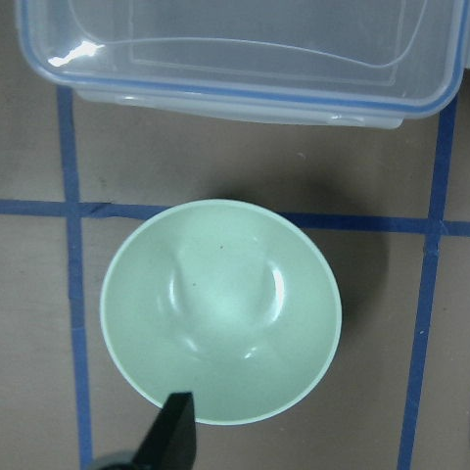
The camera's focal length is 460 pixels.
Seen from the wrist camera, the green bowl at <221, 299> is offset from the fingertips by 6.2 centimeters left.
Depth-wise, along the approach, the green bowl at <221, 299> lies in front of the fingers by 14.4 centimeters.
